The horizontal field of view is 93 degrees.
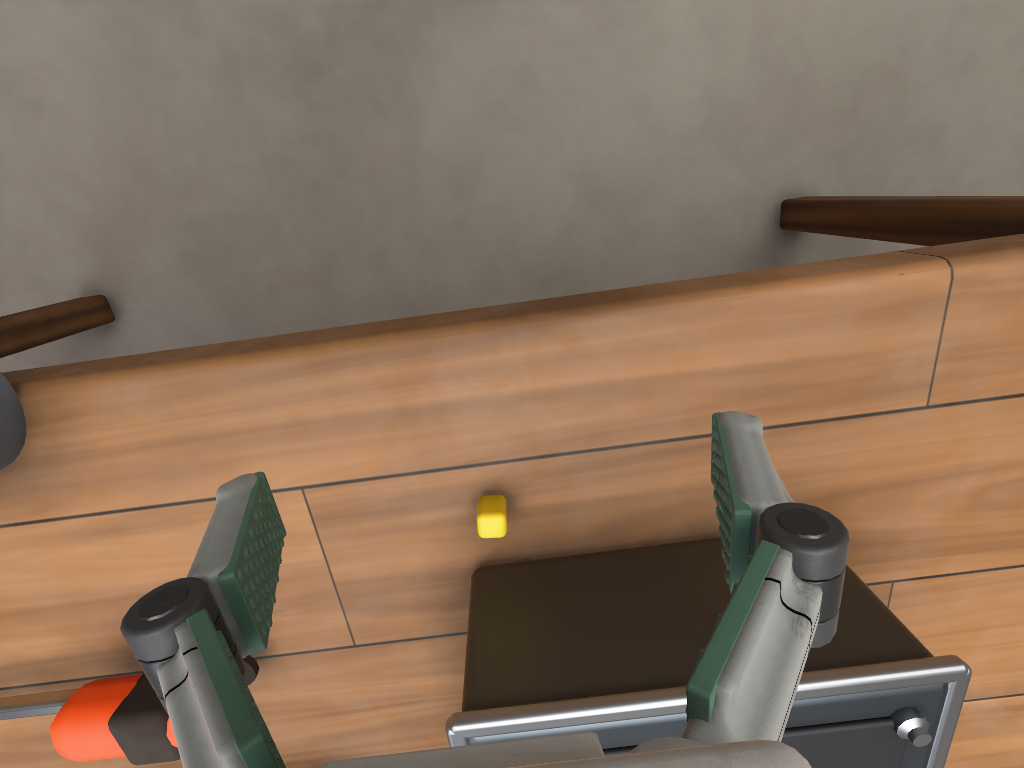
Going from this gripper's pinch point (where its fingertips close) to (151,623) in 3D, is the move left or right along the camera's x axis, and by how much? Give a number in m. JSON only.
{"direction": "left", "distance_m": 0.065}

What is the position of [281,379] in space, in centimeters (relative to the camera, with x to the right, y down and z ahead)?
(-12.6, -0.2, 26.5)

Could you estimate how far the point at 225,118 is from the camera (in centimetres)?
91.9

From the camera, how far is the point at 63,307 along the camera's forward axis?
3.039ft

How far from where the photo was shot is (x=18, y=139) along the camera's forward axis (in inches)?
36.32

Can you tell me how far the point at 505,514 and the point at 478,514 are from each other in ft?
0.050

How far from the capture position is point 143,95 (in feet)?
2.959

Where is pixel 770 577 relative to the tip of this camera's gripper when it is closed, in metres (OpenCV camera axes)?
(0.053, 0.006, -0.068)

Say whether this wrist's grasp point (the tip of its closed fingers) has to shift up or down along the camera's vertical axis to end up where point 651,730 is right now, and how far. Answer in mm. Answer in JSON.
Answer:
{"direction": "down", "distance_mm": 125}

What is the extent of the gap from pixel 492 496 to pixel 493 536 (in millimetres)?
24

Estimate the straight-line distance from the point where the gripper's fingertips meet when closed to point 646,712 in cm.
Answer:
14.2

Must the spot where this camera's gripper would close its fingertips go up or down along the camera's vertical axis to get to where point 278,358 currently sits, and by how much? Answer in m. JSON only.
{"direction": "up", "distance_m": 0.043}

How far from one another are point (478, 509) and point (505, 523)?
0.058 feet

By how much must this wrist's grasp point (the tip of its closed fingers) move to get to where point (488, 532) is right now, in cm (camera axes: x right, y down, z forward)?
(-0.7, 5.6, 12.1)

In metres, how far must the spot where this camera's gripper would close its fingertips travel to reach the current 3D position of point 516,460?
0.133

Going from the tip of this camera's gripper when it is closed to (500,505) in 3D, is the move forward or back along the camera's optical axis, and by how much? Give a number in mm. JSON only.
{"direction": "forward", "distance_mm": 126}

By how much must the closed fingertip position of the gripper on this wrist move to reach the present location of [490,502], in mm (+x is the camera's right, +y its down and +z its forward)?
(-6, 41, 129)

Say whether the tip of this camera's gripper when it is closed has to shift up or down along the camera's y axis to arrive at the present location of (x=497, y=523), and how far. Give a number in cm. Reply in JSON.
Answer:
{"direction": "down", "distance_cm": 5.0}

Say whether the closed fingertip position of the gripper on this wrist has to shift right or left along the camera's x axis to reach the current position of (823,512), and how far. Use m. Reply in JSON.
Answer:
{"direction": "right", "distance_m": 0.071}

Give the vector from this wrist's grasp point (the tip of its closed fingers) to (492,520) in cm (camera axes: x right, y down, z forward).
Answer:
(-0.4, 4.8, 11.8)
